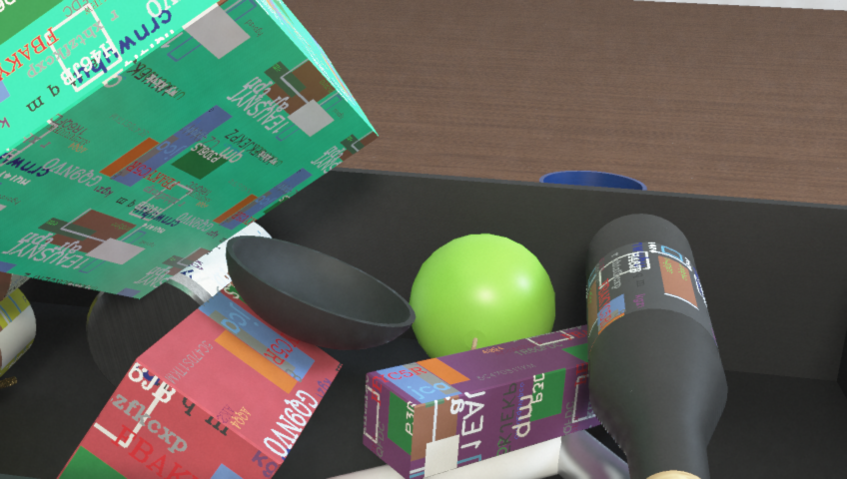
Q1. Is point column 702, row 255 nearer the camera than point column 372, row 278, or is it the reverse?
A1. point column 372, row 278

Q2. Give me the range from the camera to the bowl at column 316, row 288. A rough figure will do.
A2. about 520 mm

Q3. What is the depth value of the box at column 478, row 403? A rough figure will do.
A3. about 460 mm

